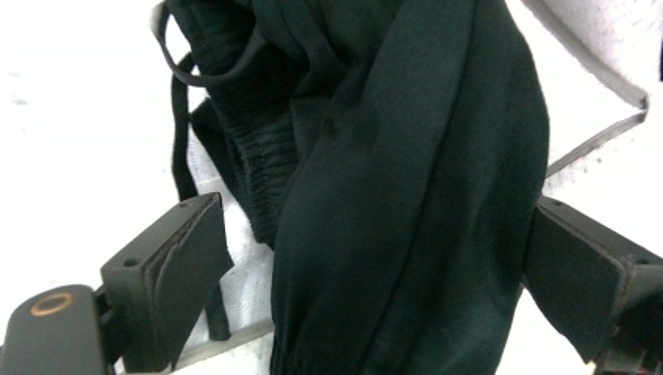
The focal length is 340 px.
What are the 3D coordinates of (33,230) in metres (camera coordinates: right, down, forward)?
(-0.111, 0.016, 0.126)

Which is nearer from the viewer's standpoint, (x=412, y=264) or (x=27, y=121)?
(x=412, y=264)

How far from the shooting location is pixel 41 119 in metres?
0.13

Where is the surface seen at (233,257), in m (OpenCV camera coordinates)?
(-0.043, 0.030, 0.148)

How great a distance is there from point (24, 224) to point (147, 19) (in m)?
0.10

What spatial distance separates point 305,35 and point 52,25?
13.0 cm

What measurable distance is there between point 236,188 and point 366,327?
7.2 centimetres

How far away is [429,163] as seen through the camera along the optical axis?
6.7cm

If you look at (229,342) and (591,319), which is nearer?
(591,319)

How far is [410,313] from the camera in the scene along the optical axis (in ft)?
0.25

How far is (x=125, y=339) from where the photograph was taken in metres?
0.06

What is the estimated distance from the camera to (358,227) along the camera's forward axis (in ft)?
0.23

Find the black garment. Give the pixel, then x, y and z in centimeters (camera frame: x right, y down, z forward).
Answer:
(391,205), at (1.2, 0.4, 6.9)

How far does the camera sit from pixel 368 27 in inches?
2.88

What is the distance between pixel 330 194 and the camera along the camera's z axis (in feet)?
0.24

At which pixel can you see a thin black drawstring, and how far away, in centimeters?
[179,127], 14.0 centimeters

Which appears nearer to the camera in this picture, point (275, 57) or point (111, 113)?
point (275, 57)

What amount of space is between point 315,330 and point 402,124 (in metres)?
0.05

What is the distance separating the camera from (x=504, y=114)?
2.74 inches
